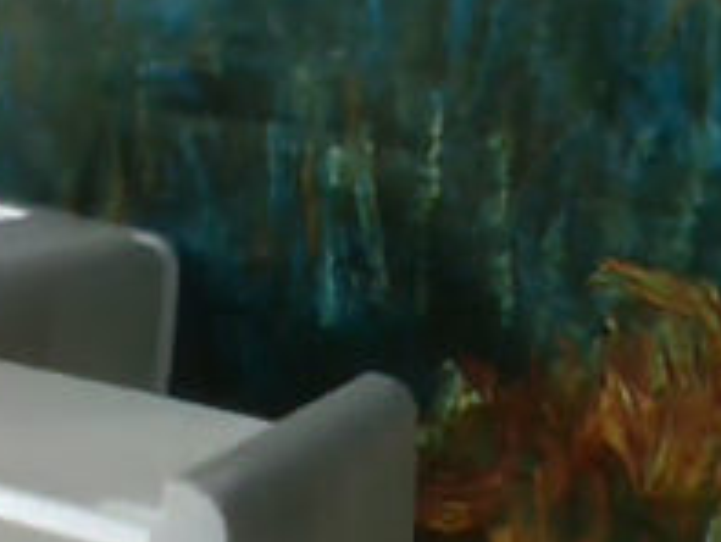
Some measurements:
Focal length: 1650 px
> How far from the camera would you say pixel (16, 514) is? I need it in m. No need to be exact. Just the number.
0.26
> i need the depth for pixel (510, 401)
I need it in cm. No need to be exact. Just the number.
42
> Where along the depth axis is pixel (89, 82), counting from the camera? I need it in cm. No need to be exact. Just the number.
46
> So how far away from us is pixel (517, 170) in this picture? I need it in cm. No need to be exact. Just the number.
41
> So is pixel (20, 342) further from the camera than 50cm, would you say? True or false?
False
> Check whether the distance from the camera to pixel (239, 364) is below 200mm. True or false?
False
